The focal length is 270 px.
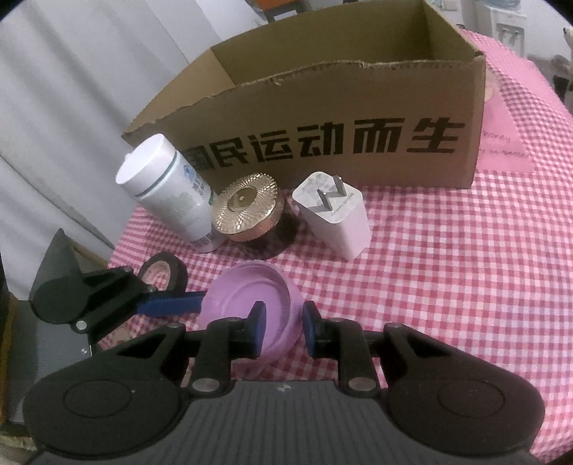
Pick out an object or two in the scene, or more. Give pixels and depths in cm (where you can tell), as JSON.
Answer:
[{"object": "purple lid", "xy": [251, 300]}, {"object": "black tape roll", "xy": [167, 268], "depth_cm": 23.7}]

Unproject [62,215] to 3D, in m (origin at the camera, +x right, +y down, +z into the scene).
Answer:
(-0.837, -0.109, 0.751)

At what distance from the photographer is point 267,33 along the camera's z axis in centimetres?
26.9

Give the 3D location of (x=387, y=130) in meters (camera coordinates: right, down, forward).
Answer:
(0.062, -0.069, 0.145)

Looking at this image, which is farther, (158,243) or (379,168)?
(158,243)

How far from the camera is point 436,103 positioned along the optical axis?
11.5 centimetres

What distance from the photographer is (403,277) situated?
15.5cm

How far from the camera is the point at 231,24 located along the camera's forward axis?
106.4 centimetres

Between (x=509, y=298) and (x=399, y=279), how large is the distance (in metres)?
0.076

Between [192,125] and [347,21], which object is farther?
[347,21]

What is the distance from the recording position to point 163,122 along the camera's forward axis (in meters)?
0.182

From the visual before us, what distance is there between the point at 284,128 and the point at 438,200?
0.120 m

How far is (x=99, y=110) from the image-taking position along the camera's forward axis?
32.70 inches

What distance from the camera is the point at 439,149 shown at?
0.471 ft

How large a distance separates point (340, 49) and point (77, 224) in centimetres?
103.7

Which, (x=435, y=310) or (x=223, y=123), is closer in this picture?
(x=435, y=310)

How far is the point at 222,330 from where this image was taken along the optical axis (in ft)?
0.292

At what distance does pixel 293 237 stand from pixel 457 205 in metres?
0.126
